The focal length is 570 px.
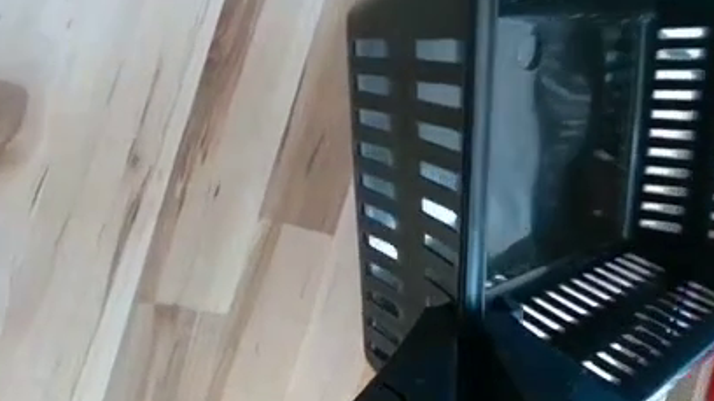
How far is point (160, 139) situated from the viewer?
0.836 feet

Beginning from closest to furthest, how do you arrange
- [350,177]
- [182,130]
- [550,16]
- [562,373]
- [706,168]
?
[562,373]
[550,16]
[706,168]
[182,130]
[350,177]

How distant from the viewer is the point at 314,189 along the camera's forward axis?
0.970 feet

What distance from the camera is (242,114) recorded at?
27.2 centimetres

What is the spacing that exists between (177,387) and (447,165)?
0.209 meters

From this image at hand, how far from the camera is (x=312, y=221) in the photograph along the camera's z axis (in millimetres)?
297

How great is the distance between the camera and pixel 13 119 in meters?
0.228

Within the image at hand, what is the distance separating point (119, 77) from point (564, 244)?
7.69 inches

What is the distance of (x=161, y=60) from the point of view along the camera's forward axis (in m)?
0.252

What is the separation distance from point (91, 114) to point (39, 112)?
0.018m

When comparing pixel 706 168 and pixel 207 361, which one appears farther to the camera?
pixel 207 361

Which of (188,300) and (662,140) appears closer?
(662,140)

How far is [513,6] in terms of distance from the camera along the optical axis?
0.189m

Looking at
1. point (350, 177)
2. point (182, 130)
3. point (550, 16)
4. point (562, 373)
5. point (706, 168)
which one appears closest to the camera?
point (562, 373)

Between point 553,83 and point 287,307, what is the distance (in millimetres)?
171

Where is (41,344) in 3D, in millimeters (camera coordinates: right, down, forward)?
(-129, 59, 241)

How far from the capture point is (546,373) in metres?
0.073

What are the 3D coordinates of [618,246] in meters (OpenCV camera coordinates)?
(0.118, 0.020, 0.245)

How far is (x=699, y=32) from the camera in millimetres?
218

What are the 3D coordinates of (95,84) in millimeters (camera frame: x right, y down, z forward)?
(-104, -46, 240)

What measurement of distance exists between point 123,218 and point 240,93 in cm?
7.6

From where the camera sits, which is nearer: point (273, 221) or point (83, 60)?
point (83, 60)
